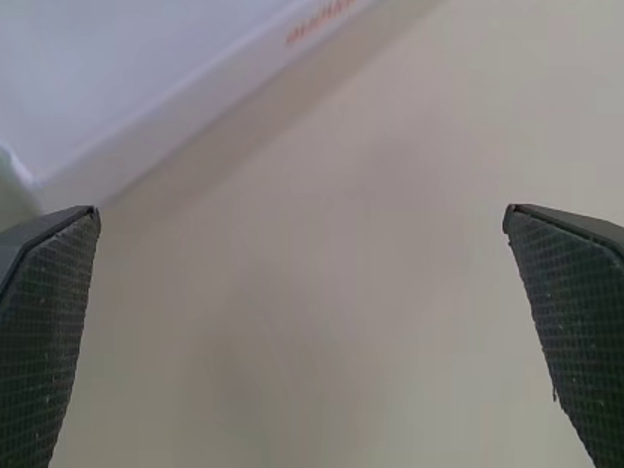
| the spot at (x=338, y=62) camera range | 18.6 centimetres |
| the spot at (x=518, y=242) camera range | 10.3 centimetres |
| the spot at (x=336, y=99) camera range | 18.1 centimetres |
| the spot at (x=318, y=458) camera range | 13.3 centimetres |
